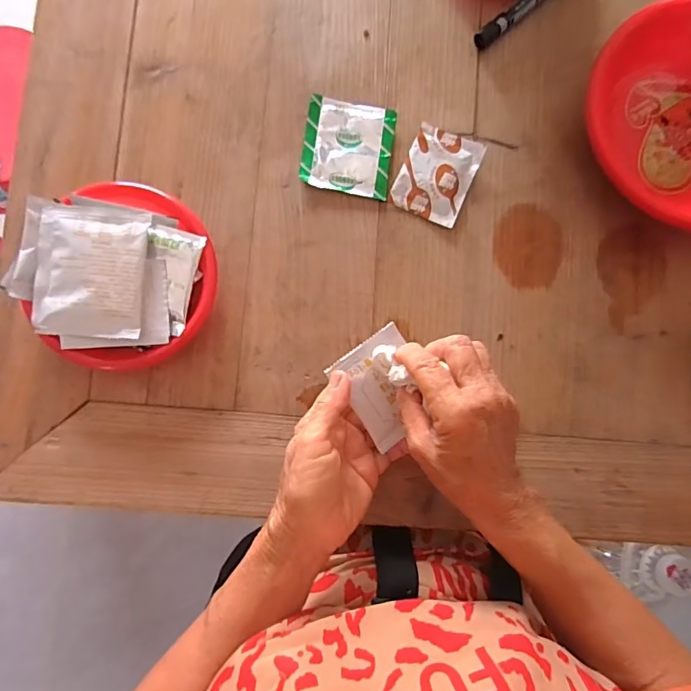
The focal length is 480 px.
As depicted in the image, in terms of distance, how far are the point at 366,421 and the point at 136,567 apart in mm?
1092

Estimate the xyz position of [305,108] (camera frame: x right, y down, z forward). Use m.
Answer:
(-0.032, -0.200, 0.431)

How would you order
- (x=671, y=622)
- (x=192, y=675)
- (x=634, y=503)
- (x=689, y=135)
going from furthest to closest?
(x=671, y=622)
(x=689, y=135)
(x=634, y=503)
(x=192, y=675)

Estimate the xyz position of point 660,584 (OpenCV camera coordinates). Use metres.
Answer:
(0.500, 0.380, 0.712)

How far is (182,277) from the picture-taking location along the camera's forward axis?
38.6 cm

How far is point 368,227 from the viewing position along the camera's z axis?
0.417 metres

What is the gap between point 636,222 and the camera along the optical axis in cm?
41.5

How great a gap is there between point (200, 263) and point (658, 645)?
1.370ft

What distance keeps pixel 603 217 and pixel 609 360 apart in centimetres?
12.4

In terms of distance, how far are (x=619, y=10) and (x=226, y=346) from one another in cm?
46.3

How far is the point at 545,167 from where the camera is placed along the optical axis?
0.425 meters

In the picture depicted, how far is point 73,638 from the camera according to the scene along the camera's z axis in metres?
1.120

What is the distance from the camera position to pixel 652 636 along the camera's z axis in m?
0.285

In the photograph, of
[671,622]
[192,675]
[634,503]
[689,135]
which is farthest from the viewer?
[671,622]

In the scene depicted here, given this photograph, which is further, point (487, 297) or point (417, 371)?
point (487, 297)

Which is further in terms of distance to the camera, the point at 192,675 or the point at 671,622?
the point at 671,622

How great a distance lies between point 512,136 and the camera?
1.411 ft

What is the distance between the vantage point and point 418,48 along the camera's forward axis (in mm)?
445

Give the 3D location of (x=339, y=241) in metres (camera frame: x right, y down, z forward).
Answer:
(-0.004, -0.086, 0.415)

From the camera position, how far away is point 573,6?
0.453 m

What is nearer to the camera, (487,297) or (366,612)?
(366,612)

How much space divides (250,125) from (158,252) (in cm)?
13.7

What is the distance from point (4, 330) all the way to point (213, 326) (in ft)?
0.528
